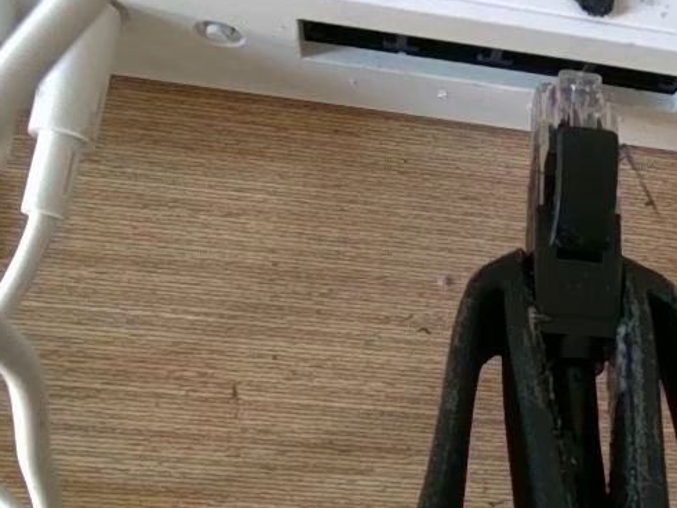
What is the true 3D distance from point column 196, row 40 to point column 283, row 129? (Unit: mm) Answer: 22 mm.
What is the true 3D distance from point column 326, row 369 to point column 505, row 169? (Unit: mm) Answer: 46 mm.
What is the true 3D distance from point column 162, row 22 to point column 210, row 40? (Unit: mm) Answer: 7 mm.
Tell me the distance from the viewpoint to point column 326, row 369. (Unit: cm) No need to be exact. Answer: 15 cm.
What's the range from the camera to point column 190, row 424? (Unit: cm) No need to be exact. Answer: 15 cm.
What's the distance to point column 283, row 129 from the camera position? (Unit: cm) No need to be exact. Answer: 16 cm.
